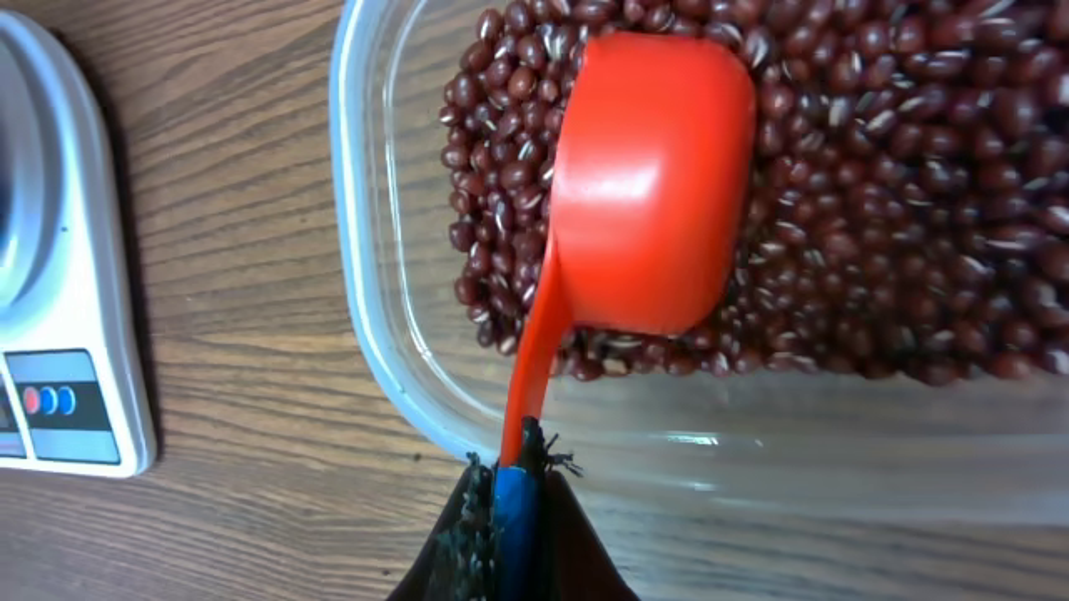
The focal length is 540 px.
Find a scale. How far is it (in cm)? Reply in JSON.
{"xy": [75, 418], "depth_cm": 24.8}
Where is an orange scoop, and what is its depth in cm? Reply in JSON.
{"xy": [652, 166], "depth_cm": 9.5}
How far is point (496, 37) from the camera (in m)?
0.13
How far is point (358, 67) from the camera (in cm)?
10.8
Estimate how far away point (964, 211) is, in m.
0.10
